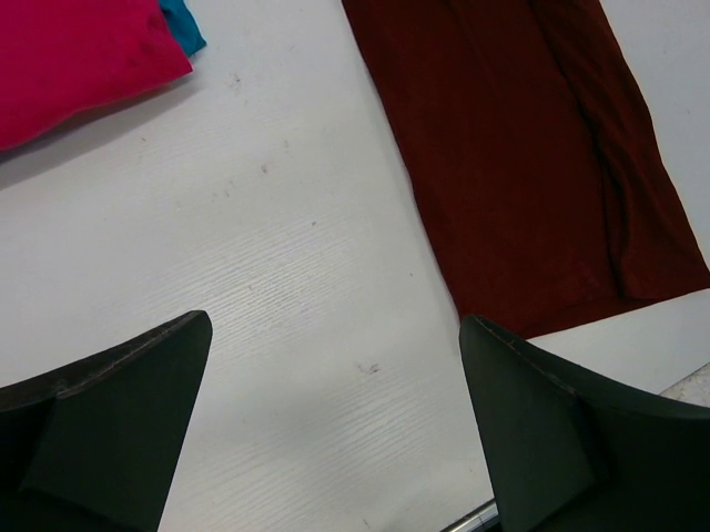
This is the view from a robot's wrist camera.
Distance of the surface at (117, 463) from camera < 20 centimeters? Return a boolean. True
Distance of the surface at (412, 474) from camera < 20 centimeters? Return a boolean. False
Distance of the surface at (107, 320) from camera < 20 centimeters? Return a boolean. False
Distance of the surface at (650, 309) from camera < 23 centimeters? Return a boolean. False
